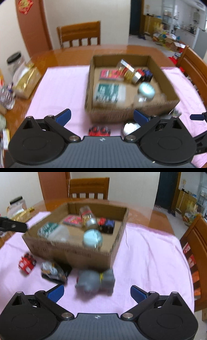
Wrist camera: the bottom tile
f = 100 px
[request] How far back from the lens is the pink cloth at (142, 263)?
A. 25.5 cm B. 15.8 cm C. 9.8 cm
[reply] A
[request] How far back from the lens is the surface at (60, 243)?
A. 37.9 cm B. 18.8 cm
[reply] B
[request] How far back from the lens is the surface at (76, 206)?
A. 80.9 cm B. 37.9 cm C. 368.8 cm D. 172.8 cm
[reply] B
[request] How far back from the lens is the surface at (124, 187)?
A. 298.0 cm B. 90.7 cm C. 50.1 cm D. 164.4 cm
[reply] D
